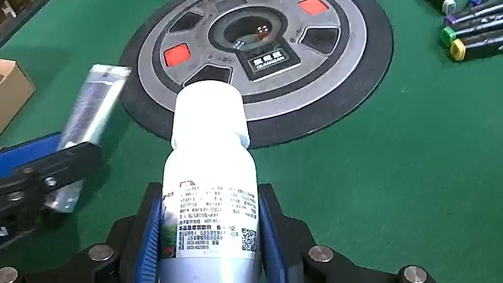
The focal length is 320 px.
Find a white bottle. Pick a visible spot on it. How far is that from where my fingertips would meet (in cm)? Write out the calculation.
Where the fingertips would meet: at (209, 196), depth ≈ 12.9 cm
White bottle: at (209, 197), depth ≈ 9.6 cm
Forward = object depth - fingertip depth = 9.6 - 12.9 = -3.3 cm
Right of the fingertips ≈ 0.0 cm
Down from the fingertips ≈ -0.9 cm
Total distance = √(forward² + right² + down²) = √((-3.3)² + 0.0² + (-0.9)²) = 3.4 cm
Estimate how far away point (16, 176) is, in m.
0.124
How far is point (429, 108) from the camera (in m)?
0.160
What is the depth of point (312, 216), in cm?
14.5
